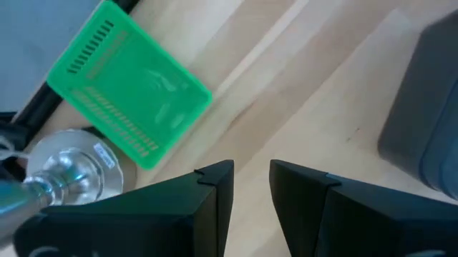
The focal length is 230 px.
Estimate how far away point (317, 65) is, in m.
0.27
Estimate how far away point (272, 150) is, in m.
0.28
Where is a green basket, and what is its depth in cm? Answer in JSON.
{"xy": [137, 95], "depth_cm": 28.4}
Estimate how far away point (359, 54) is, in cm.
27.1
